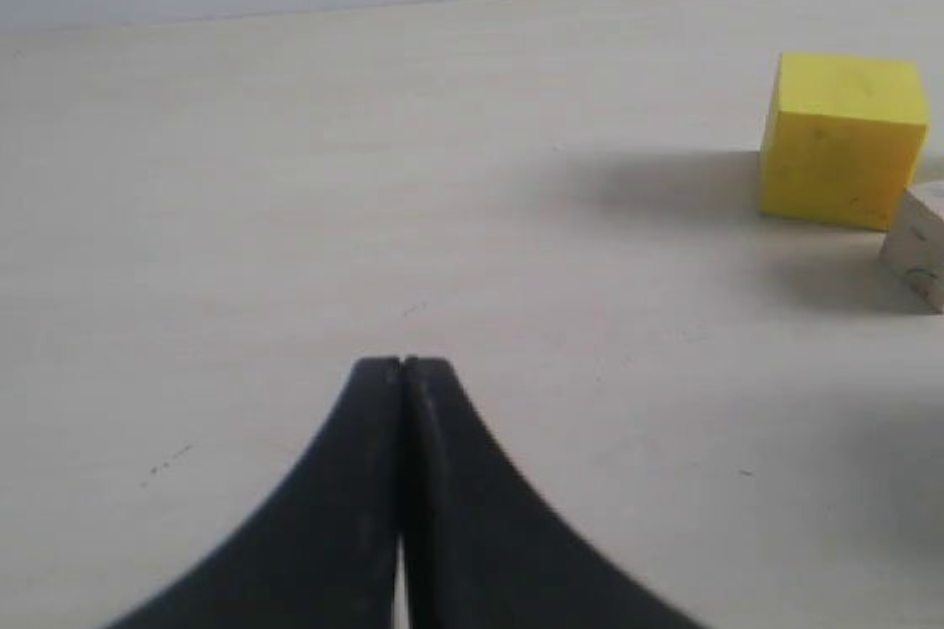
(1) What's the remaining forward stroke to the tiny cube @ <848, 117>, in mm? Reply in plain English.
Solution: Measured along the approach axis, the fingertips are short of the tiny cube @ <848, 117> by 256 mm.
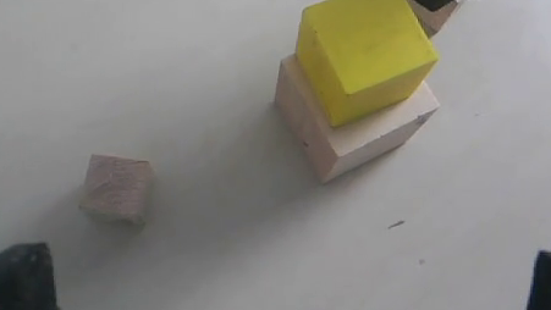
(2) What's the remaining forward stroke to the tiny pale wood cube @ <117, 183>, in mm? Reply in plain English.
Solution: Measured along the approach axis, the fingertips are short of the tiny pale wood cube @ <117, 183> by 267 mm.
